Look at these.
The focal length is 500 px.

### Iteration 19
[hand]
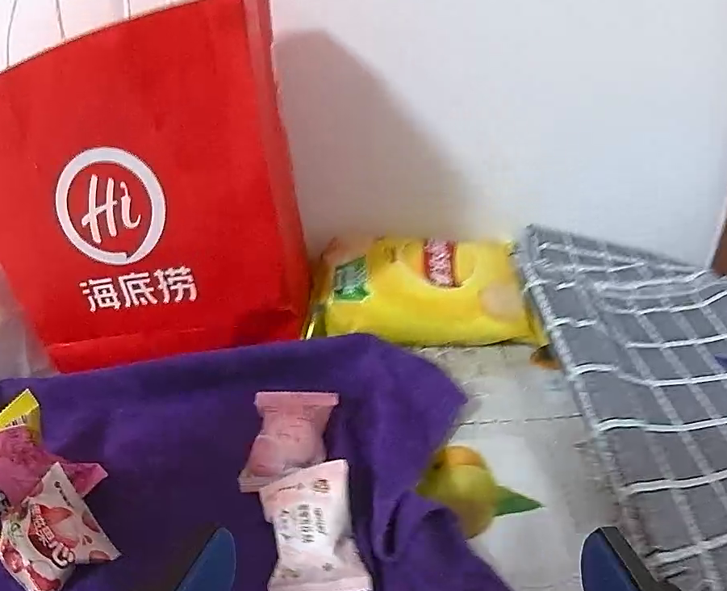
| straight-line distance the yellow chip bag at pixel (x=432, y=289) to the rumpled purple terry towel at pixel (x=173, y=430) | 21.9 centimetres |

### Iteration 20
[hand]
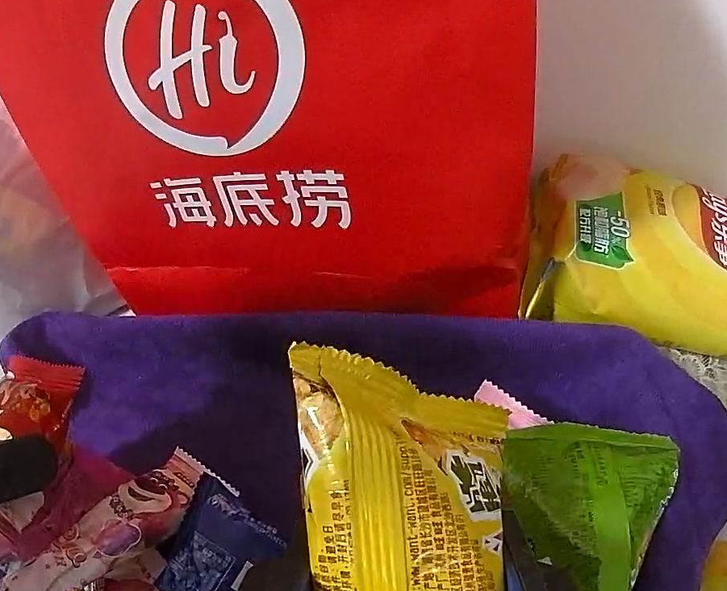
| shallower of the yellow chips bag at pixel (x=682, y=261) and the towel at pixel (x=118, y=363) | the yellow chips bag |
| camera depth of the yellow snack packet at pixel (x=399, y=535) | 8.1 centimetres |
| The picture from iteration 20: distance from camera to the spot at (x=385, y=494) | 8.4 centimetres |
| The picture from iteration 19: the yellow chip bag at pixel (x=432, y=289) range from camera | 38.2 centimetres |
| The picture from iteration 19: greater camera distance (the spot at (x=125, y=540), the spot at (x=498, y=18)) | the spot at (x=498, y=18) |
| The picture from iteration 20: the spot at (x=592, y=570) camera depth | 10.7 centimetres |
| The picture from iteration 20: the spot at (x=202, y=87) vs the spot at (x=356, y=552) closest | the spot at (x=356, y=552) |
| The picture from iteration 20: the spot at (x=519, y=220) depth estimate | 17.8 centimetres |
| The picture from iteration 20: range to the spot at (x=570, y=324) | 19.7 centimetres |
